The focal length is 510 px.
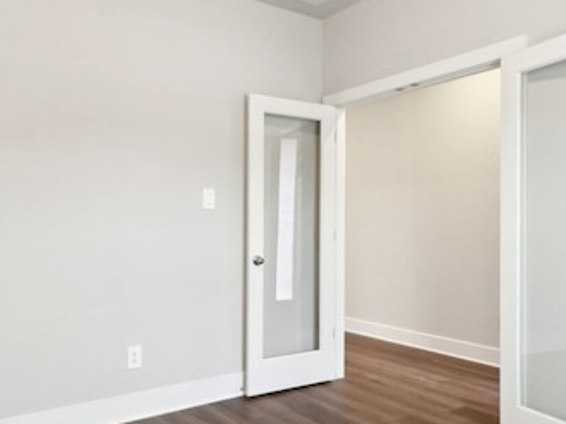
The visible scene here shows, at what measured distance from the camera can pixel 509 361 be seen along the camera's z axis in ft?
8.44

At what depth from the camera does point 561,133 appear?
8.17 feet

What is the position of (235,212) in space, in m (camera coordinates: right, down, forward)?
(-0.33, 0.01, 3.61)

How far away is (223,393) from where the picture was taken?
11.4 feet

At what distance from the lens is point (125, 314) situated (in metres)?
3.14

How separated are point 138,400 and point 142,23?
2.36 m

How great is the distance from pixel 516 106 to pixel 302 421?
2.18 metres

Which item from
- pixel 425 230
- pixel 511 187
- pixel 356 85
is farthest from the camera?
pixel 425 230

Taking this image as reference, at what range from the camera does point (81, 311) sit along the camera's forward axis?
3.00 metres

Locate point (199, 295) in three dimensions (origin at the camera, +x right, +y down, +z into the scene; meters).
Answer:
(-0.56, 0.57, 3.43)

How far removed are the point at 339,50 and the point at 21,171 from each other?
238 cm

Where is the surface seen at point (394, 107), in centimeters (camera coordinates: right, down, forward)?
(116, -107, 525)

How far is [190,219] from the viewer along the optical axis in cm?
342

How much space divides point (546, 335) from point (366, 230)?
3064mm

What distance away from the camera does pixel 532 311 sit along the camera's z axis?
2.57 meters

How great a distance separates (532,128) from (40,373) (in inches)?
117

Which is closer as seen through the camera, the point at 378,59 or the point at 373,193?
the point at 378,59

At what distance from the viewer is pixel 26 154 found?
286 centimetres

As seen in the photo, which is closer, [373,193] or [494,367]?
[494,367]

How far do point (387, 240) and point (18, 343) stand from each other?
139 inches

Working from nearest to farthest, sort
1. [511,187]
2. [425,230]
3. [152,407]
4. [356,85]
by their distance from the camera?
1. [511,187]
2. [152,407]
3. [356,85]
4. [425,230]

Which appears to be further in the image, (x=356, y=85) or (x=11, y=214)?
(x=356, y=85)

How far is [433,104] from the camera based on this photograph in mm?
4824
